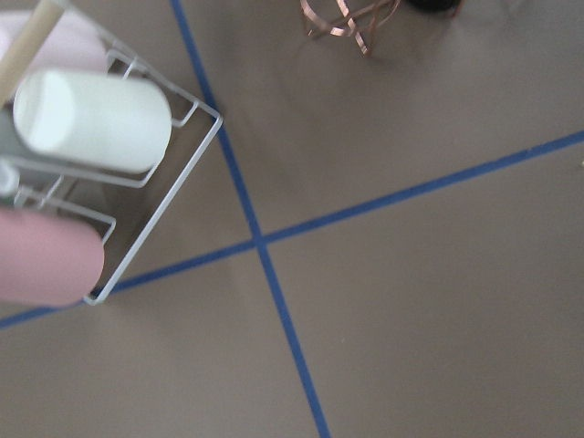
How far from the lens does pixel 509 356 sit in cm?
38.7

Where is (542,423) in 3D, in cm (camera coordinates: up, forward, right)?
(-18.4, 38.2, 22.7)

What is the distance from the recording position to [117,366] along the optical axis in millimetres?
423

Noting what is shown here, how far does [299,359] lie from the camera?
15.98 inches

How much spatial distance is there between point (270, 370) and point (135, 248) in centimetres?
17.9

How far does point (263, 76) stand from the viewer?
41.9 cm

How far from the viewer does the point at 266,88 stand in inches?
16.45

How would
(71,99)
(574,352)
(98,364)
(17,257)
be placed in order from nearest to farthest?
(71,99) < (17,257) < (574,352) < (98,364)

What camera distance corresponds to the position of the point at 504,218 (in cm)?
39.2

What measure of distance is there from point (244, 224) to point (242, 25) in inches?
7.81

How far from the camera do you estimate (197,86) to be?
425 millimetres

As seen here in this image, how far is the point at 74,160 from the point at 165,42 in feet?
0.63

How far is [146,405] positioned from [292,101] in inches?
13.06

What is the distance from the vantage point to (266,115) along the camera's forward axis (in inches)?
16.42

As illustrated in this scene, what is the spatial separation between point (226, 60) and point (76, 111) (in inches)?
7.41

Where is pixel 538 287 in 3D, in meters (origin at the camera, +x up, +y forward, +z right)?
(-0.061, 0.387, 0.225)

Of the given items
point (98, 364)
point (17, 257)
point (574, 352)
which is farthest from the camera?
point (98, 364)

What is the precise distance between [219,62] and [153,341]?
0.935 feet

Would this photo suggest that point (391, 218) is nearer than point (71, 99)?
No

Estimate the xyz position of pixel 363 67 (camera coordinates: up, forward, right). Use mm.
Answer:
(148, 409, 69)

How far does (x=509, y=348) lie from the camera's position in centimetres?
38.7

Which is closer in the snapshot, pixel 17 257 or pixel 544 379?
pixel 17 257

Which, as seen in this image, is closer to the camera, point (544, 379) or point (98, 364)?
point (544, 379)
